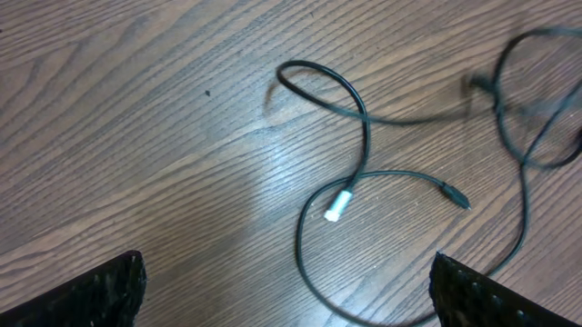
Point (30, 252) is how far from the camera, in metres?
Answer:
0.22m.
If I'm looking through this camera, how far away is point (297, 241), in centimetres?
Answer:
25cm.
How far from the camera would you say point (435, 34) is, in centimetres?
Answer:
28cm.
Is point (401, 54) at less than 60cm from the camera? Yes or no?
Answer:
Yes.
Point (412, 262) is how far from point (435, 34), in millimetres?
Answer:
215mm.
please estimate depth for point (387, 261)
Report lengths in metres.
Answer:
0.26m.
